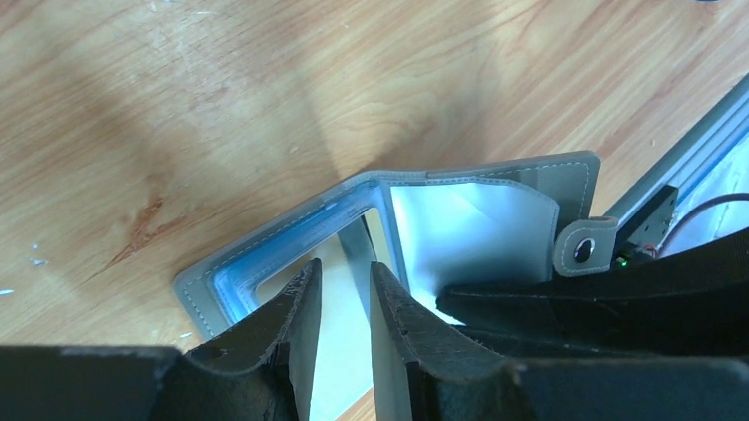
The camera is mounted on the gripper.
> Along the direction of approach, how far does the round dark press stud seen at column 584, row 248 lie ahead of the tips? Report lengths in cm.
0.9 centimeters ahead.
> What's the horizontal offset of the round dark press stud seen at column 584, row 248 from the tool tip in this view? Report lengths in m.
That's 0.087 meters to the right.
